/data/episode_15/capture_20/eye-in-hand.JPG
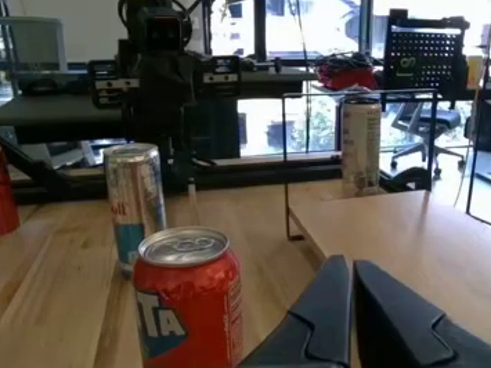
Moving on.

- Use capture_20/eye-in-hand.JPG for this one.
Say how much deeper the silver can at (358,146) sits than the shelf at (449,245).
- 198 millimeters
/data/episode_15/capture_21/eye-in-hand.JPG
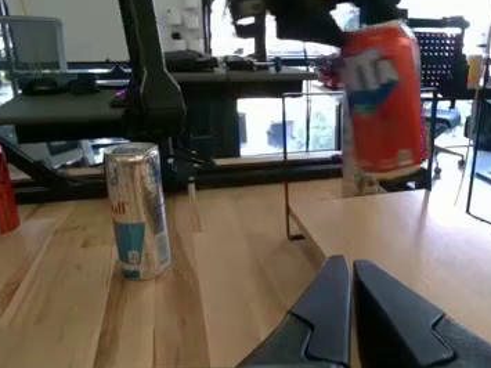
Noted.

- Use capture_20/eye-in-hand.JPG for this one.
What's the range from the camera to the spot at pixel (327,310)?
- 73 millimeters
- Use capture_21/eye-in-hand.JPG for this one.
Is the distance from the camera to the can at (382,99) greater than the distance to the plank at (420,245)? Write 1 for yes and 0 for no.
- 0
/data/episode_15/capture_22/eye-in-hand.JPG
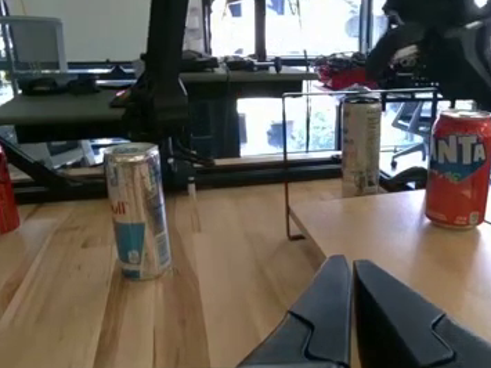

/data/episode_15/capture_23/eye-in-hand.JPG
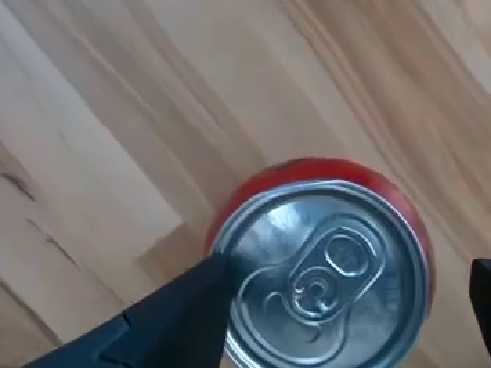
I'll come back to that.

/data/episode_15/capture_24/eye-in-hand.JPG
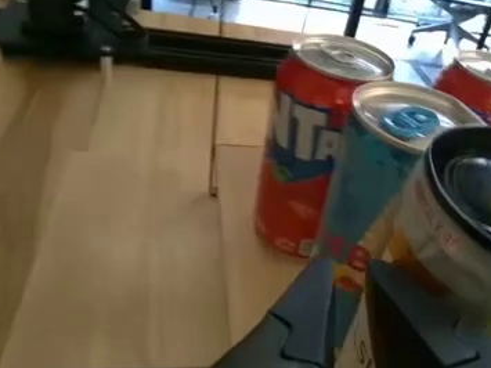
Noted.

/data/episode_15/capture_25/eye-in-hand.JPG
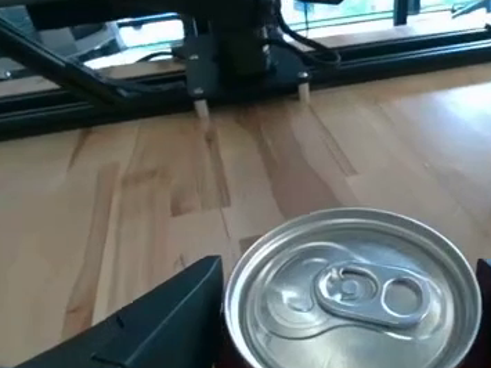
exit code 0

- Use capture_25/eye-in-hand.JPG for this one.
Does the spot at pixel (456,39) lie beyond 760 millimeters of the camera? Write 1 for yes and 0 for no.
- 0
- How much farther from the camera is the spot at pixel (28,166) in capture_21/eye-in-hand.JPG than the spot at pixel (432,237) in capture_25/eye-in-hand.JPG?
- 628 millimeters
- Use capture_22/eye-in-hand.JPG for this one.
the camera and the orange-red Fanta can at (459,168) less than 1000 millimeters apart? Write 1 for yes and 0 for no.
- 1
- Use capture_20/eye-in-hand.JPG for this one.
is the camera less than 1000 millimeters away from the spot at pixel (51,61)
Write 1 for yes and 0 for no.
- 0
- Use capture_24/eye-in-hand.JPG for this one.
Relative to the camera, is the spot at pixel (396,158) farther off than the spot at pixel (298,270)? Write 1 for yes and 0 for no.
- 0
